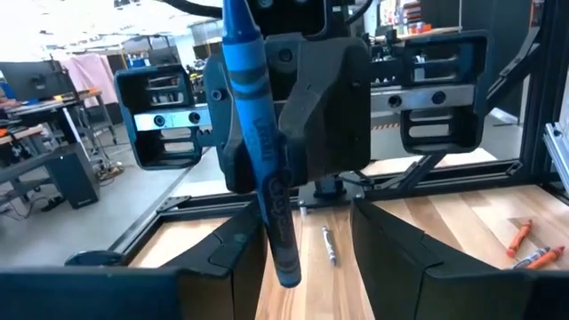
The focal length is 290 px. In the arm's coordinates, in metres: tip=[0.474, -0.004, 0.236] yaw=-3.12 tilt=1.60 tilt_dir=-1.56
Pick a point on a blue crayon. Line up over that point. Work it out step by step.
Blue crayon: at (264, 151)
Going straight down, the gripper lands at: (312, 212)
Error right in the picture ≈ -0.010 m
Error up in the picture ≈ -0.028 m (measured in the arm's xy plane; from this camera angle, the point appears above the landing spot)
Picture right, in the arm's axes = (cos(yaw), sin(yaw)) = (cos(-3.12), sin(-3.12)) = (-1.000, -0.022)
Picture up, in the arm's axes = (-sin(yaw), cos(yaw)) = (0.022, -1.000)
Move = error right × picture right + error up × picture up = -0.010 × (-1.000, -0.022) + (-0.028) × (0.022, -1.000) = (0.009, 0.028) m
Goal = tip + move = (0.474, -0.004) + (0.009, 0.028) = (0.483, 0.024) m
Length of the move = √(0.009² + 0.028²) = 0.029 m
Lined up to begin with (within 0.02 m)? 0.029 ≥ 0.02, so no
